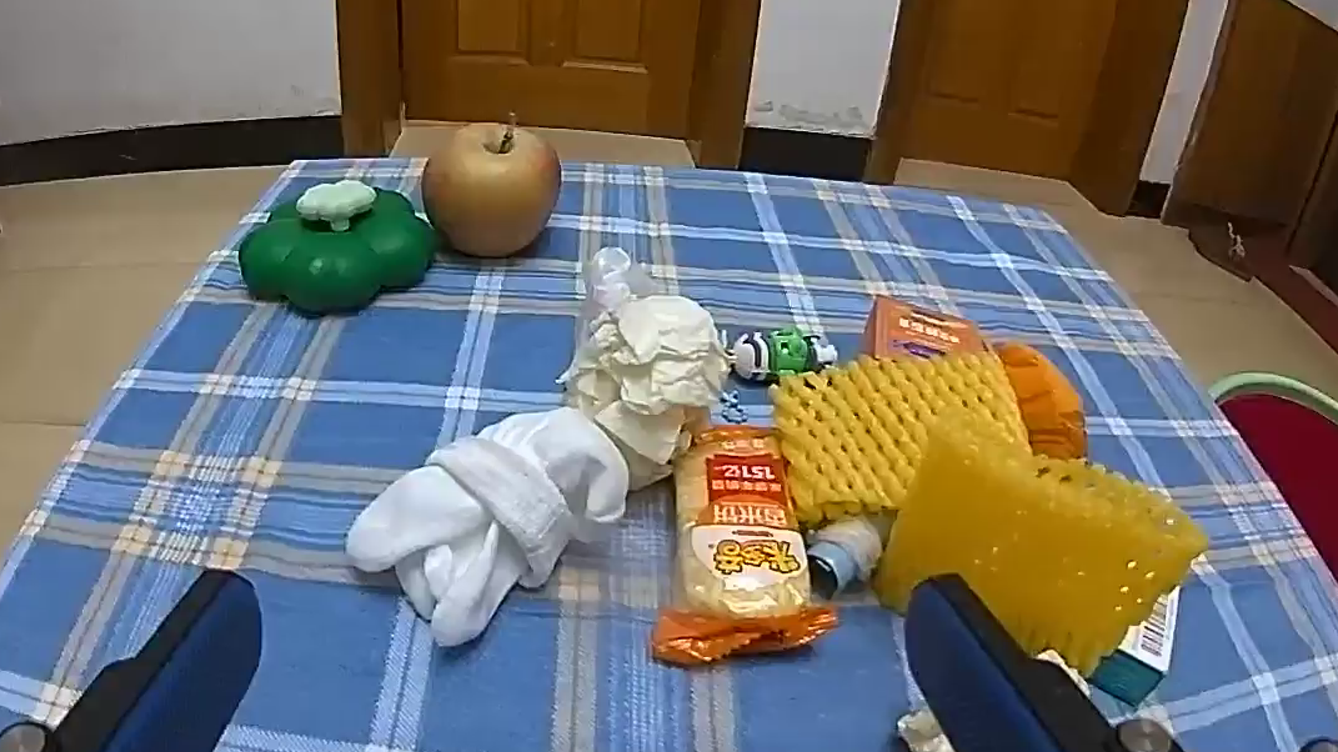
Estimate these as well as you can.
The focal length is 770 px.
**Question:** If the apple were perfectly sharp in this shot, would any blur on the orange snack wrapper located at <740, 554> come from it being in front of the focus or behind the focus?
**Answer:** In front of the focus.

**Question:** If rows were numbered upward starting from the bottom edge, which of the orange snack wrapper or the apple would be in a higher-numbered row?
**Answer:** The apple.

**Question:** In the camera's view, should the gripper head left or right to get from the orange snack wrapper to the apple?
**Answer:** Left.

**Question:** Suppose a detector swapped the horizontal pixel positions of the orange snack wrapper and the apple, with x growing rightward. Would the x-value it gives the apple be too small or too large?
**Answer:** Too large.

**Question:** Towing the orange snack wrapper and the apple away from the lens together, is the orange snack wrapper the trailing one?
**Answer:** Yes.

**Question:** In a vertically flipped version of this photo, is the orange box located at <900, 327> on the left or right?
**Answer:** Right.

